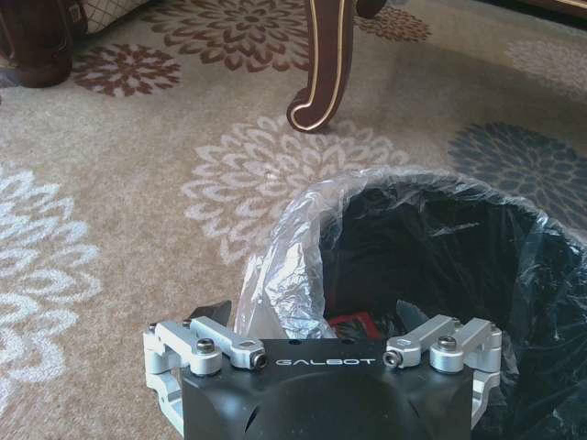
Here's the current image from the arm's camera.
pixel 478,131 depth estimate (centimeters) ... 82.1
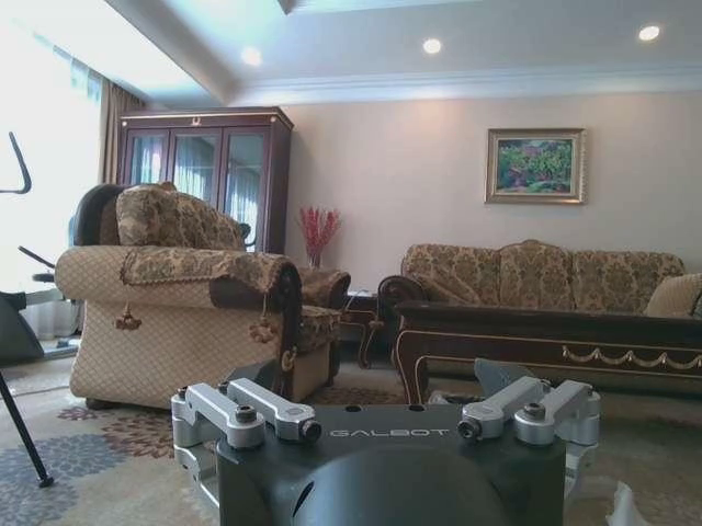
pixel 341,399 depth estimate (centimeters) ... 211.2
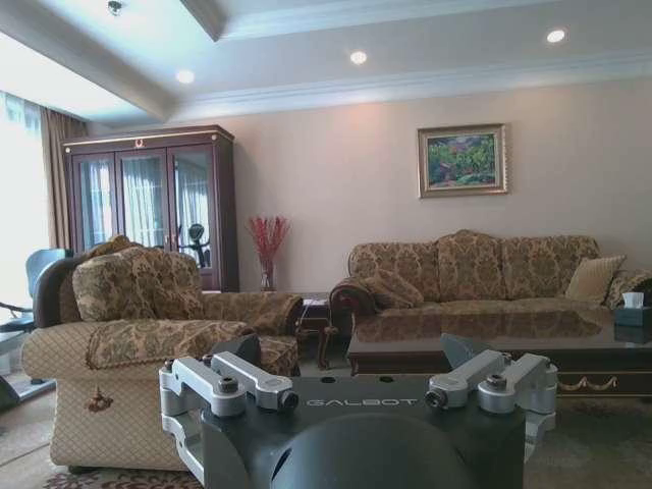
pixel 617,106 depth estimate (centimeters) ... 344.1
